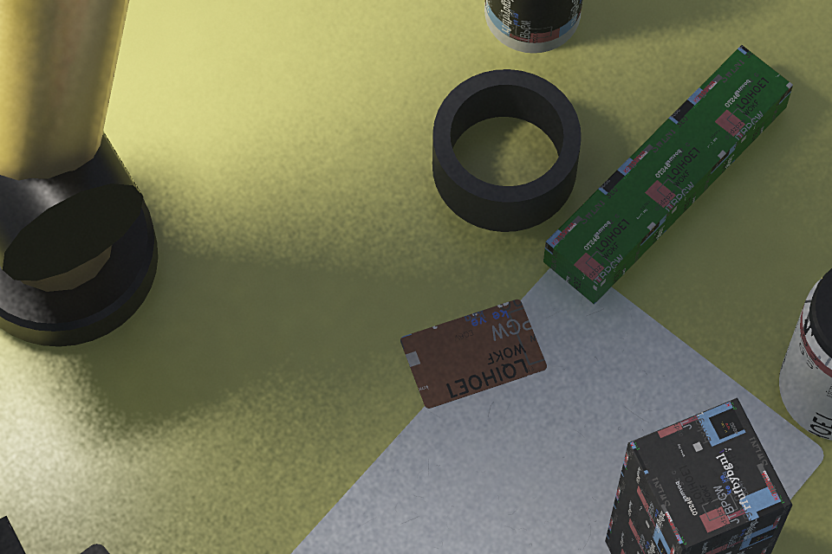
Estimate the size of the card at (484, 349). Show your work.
Physical size ≈ 8.5 cm
Endpoints: (413, 373), (533, 333)
Apparent size = sqrt((533 - 413)^2 + (373 - 333)^2) = 126 px
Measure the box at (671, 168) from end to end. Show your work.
Physical size ≈ 20.6 cm
Endpoints: (564, 279), (770, 67)
Apparent size = sqrt((770 - 564)^2 + (279 - 67)^2) = 296 px
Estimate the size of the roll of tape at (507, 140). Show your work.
Physical size ≈ 11.0 cm
Endpoints: (507, 69), (507, 231)
Apparent size = 231 - 69 = 162 px
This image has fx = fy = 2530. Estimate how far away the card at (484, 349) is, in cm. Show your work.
Distance from the camera = focal length * physical size / apparent size = 2530 * 8.5 / 126 = 170.7 cm
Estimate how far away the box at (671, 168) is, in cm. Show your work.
Distance from the camera = focal length * physical size / apparent size = 2530 * 20.6 / 296 = 176.1 cm
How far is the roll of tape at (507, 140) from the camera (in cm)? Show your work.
Distance from the camera = focal length * physical size / apparent size = 2530 * 11.0 / 162 = 171.8 cm
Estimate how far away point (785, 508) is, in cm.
144.2
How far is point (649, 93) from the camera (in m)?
1.760
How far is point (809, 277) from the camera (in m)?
1.705
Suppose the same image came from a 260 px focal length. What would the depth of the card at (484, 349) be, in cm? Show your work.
Distance from the camera = focal length * physical size / apparent size = 260 * 8.5 / 126 = 17.5 cm
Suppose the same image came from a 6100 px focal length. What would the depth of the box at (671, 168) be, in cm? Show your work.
Distance from the camera = focal length * physical size / apparent size = 6100 * 20.6 / 296 = 424.5 cm
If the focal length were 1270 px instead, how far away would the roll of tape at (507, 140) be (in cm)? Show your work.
Distance from the camera = focal length * physical size / apparent size = 1270 * 11.0 / 162 = 86.2 cm
